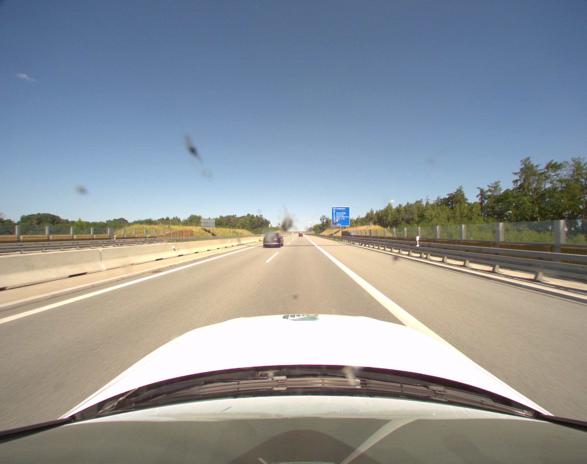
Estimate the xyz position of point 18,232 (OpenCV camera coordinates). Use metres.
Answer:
(-21.88, 0.15, 17.23)

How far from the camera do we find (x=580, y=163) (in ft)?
209

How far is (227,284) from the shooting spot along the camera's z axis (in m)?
6.60

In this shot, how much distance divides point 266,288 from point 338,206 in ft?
197

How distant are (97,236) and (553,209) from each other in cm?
9798

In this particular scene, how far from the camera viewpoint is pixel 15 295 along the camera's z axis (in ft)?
16.6

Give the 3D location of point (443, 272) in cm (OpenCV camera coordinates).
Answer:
(528, 150, 796)

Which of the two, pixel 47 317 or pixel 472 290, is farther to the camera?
pixel 472 290

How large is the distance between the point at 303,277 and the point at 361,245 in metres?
17.4

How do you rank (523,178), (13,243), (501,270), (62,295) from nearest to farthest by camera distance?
(62,295) → (501,270) → (13,243) → (523,178)

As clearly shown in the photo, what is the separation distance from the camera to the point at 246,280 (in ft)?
23.2

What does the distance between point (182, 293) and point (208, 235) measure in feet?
185

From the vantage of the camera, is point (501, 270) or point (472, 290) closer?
point (472, 290)

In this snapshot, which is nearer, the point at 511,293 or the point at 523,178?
the point at 511,293

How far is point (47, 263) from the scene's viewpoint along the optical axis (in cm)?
643

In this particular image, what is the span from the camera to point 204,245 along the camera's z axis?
16.9 metres

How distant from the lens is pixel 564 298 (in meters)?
4.79

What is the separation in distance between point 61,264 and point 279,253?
36.3 feet

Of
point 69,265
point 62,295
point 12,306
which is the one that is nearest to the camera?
point 12,306

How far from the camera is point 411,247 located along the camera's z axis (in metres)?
13.0

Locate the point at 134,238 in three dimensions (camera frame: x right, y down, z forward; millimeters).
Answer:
(-21651, 1015, 29104)

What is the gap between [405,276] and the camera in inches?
290

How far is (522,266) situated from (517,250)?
219cm
